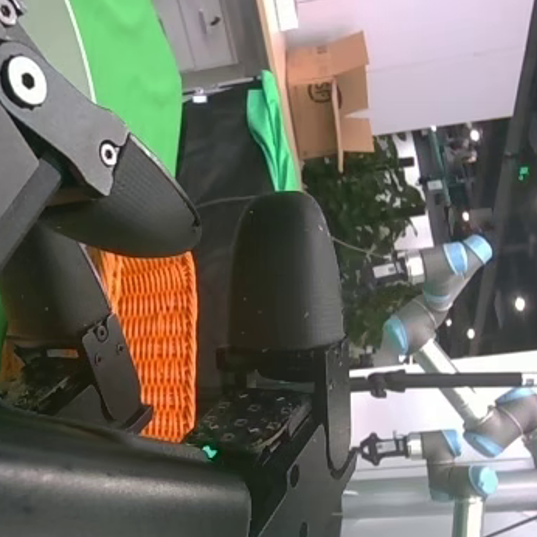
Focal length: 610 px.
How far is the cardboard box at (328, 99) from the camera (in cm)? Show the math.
Actual size ≈ 45.2 cm
Endpoints: (325, 46), (333, 154)
Apparent size = √((333 - 325)² + (154 - 46)²) = 108 px
Distance = focal length × actual size / apparent size = 610 × 45.2 / 108 = 255.3 cm
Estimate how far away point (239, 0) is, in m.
2.229
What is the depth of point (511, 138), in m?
6.089
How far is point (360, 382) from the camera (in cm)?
98.4
